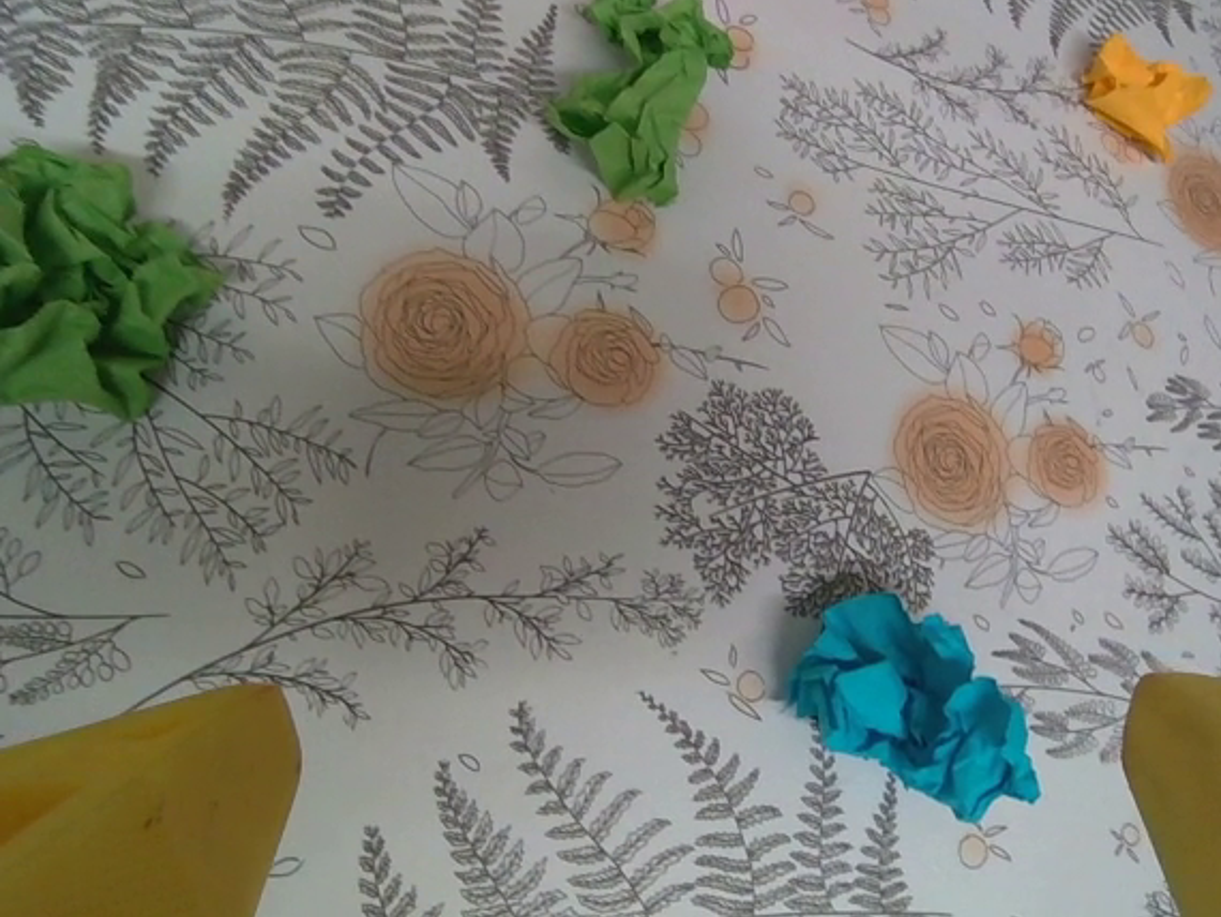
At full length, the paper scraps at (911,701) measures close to 0.057 m.
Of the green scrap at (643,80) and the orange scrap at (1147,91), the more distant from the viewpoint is the orange scrap.
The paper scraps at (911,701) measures 0.037 m across.
